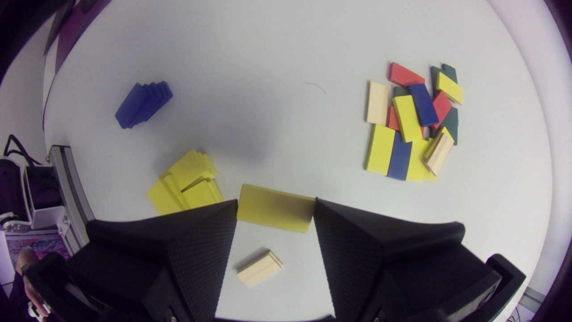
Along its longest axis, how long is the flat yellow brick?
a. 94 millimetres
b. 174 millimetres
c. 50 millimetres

c

